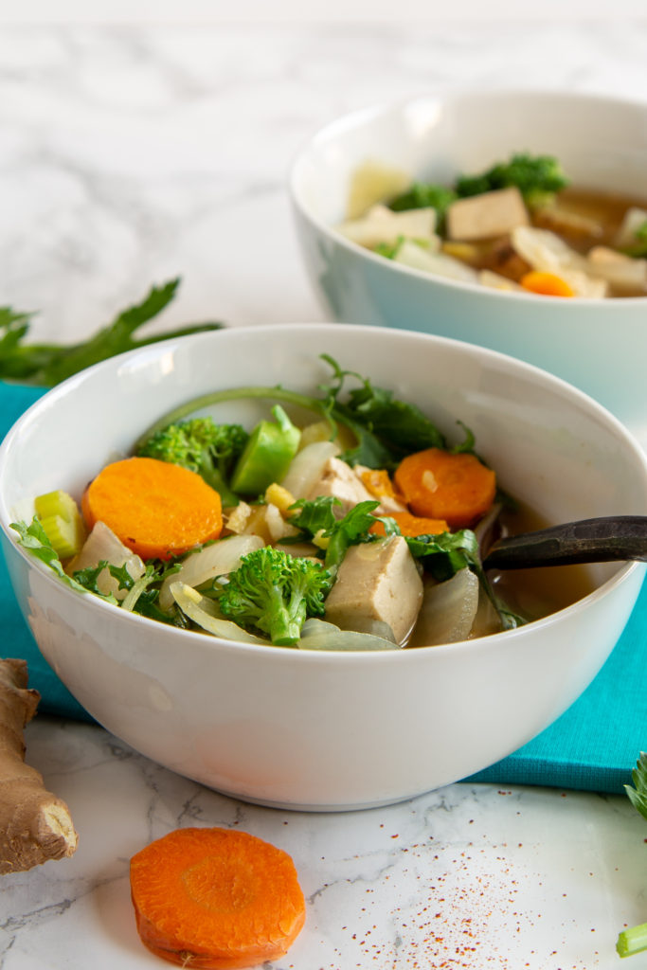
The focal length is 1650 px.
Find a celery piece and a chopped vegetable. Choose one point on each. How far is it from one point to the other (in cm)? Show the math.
Celery piece: at (266, 454), depth ≈ 39.7 cm
Chopped vegetable: at (153, 507), depth ≈ 38.0 cm
Gap in the image plane ≈ 2.8 cm
Depth gap = 39.7 - 38.0 = 1.7 cm
Distance = √(gap in the image plane² + depth gap²) = √(2.8² + 1.7²) = 3.3 cm
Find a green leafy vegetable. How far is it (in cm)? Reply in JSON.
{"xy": [357, 412], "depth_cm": 41.0}
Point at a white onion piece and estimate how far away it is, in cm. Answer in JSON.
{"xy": [209, 564], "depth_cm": 36.2}
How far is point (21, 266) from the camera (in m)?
0.550
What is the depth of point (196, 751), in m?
0.330
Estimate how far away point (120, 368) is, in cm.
39.2
